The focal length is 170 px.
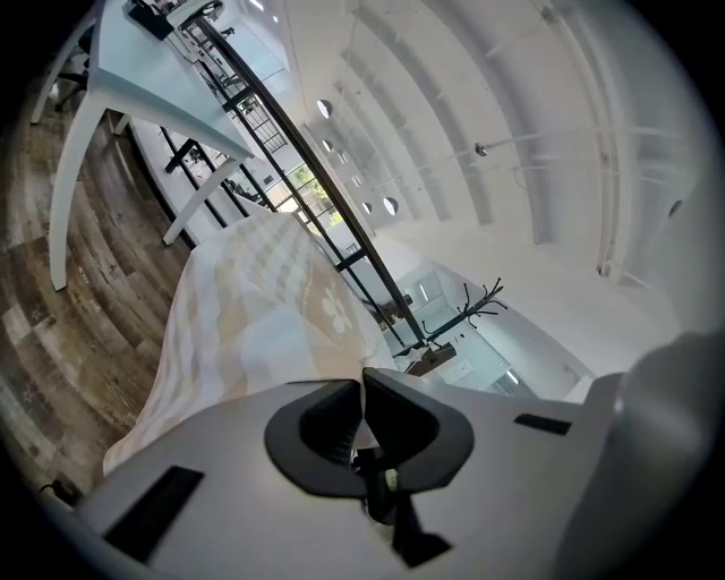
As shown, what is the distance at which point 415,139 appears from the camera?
3.196m

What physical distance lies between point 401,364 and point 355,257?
0.822 metres

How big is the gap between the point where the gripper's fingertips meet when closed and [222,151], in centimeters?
91.6

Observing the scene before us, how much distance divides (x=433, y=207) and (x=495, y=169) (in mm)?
2255

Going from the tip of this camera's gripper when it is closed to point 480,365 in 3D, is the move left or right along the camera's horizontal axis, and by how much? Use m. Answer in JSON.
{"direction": "right", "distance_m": 2.541}

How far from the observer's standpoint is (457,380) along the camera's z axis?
3090 mm

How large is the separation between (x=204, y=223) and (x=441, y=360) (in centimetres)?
272.5

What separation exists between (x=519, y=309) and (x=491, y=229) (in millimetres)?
2200

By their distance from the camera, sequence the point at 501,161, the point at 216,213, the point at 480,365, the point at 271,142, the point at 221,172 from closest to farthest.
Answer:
the point at 221,172, the point at 216,213, the point at 501,161, the point at 480,365, the point at 271,142

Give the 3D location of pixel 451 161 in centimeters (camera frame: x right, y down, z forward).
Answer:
(192.0, -265.6, 287.9)

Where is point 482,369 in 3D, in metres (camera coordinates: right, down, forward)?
(2.532, 1.712, 2.930)

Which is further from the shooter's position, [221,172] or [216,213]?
[216,213]

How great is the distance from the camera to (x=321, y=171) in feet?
2.966

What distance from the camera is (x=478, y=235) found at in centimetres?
317.0

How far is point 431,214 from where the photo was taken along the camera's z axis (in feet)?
15.288

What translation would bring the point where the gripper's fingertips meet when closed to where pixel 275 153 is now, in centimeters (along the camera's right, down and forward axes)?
(-316.8, -511.1, 500.2)

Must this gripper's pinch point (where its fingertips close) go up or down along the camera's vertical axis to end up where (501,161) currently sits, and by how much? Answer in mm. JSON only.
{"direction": "up", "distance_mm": 2162}

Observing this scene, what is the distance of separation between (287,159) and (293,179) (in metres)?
0.823

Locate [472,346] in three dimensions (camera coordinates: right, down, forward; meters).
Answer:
(2.576, 1.337, 3.401)

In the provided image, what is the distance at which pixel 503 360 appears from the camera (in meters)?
2.777

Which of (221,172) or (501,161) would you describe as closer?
(221,172)

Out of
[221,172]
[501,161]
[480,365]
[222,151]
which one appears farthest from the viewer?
[480,365]

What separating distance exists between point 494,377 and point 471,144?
4.456 metres

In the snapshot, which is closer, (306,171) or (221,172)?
(221,172)

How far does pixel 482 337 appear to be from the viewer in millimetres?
3405

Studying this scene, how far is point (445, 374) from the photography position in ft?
10.859

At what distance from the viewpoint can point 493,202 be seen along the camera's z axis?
268.3cm
